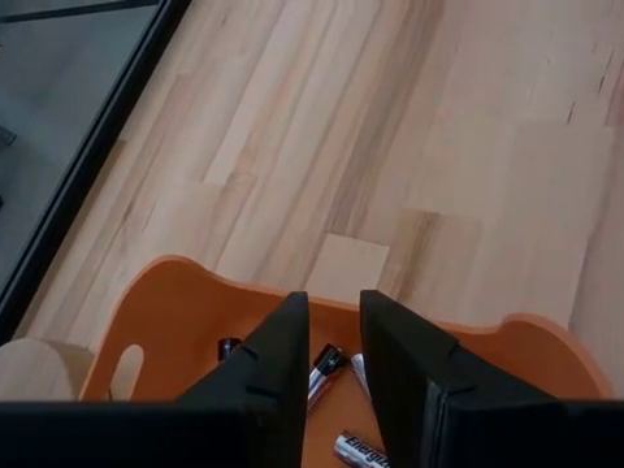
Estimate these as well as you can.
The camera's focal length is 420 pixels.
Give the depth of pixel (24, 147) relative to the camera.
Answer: 2157 mm.
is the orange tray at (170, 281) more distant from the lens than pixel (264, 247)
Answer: Nope.
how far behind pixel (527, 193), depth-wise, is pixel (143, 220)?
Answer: 110 mm.
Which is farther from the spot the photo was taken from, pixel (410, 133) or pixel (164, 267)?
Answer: Pixel (410, 133).
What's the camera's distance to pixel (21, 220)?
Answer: 1894 mm.
